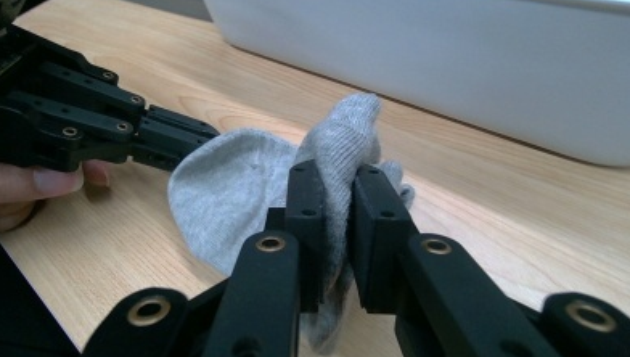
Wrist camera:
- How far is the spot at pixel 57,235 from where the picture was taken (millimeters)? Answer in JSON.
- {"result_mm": 192}
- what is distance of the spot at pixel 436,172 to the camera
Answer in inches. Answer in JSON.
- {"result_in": 7.0}
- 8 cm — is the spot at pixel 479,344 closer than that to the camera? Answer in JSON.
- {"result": true}
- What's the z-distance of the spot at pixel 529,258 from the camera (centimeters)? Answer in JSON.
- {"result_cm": 14.6}
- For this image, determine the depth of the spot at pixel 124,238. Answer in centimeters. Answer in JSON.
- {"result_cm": 18.4}
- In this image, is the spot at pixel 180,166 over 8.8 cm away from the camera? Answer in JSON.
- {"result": true}
